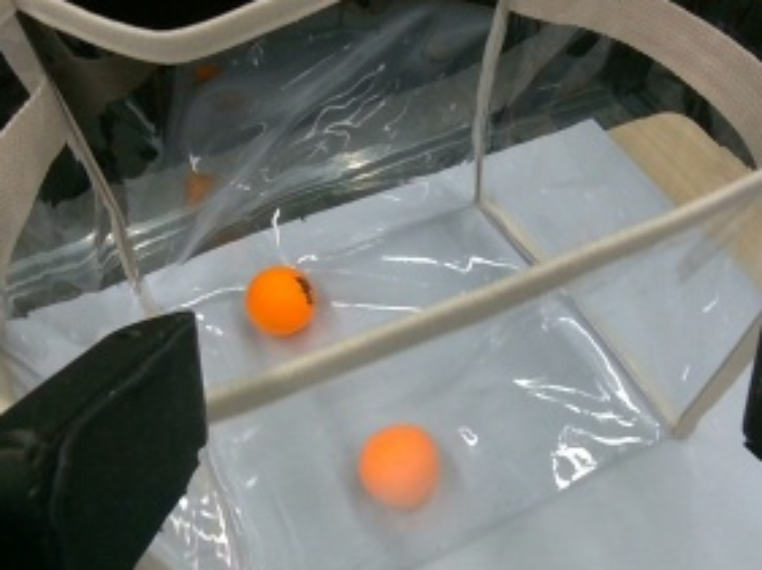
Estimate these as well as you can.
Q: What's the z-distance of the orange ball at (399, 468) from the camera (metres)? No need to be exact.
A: ~0.29 m
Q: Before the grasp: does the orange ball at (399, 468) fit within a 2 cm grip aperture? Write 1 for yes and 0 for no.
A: 0
